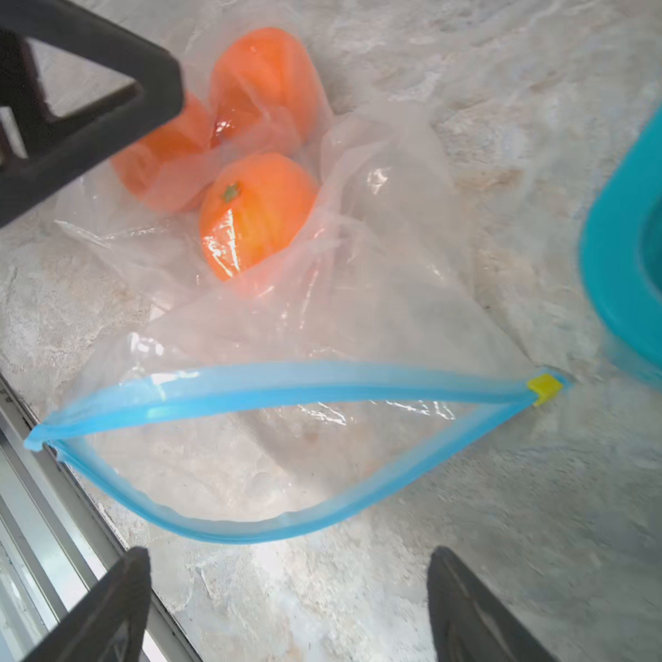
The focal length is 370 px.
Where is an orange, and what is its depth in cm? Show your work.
Pixel: (260, 198)
Opposite edges: (201, 239), (309, 175)
Apparent size = √((309 - 201)² + (239 - 175)²) = 126 px
Real size ≈ 7.5 cm
Distance from the camera = focal length · real size / apparent size = 370 · 7.5 / 126 = 22.0 cm
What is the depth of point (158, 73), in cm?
13.1
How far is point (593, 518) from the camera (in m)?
0.176
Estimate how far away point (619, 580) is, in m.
0.167
